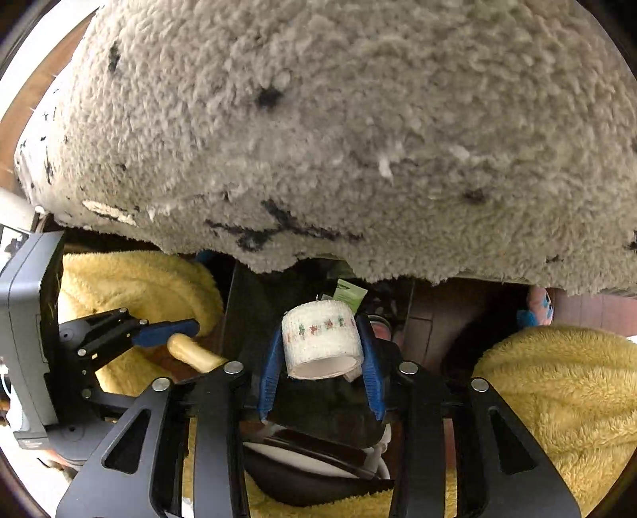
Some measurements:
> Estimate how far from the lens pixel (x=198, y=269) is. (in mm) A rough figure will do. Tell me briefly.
The depth is 386 mm.
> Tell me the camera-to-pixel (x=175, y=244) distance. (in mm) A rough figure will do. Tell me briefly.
It's about 217 mm away.
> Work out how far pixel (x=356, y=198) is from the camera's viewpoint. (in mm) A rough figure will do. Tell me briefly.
Depth: 83 mm.
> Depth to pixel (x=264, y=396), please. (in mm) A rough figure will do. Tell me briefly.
That's 68 mm.
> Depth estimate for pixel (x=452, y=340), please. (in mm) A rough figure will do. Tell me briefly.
Looks like 323 mm.
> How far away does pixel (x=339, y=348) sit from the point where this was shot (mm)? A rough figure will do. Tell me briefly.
I'd say 90 mm.
